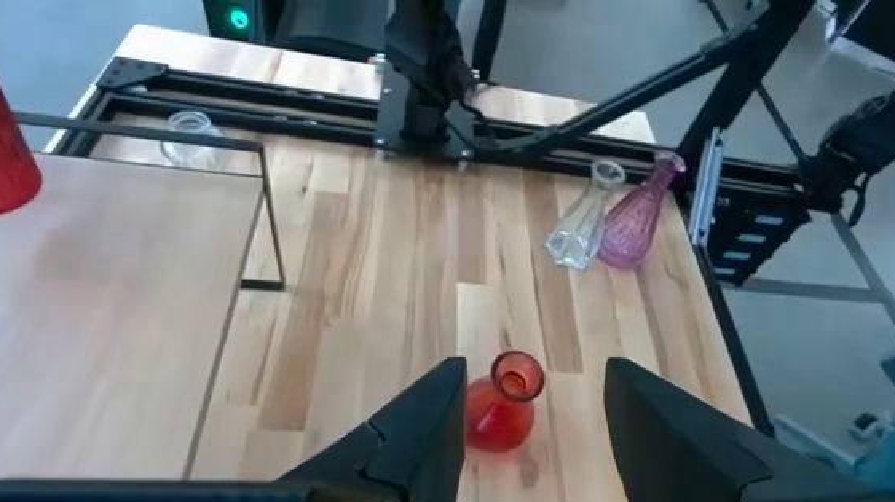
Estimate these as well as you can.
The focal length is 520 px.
The approach-axis offset between the TCP and the ribbed red vase at (11, 177) is eight inches.
Depth aside, aligning with the ribbed red vase at (11, 177) needs a move of twelve inches to the left and one inch up.
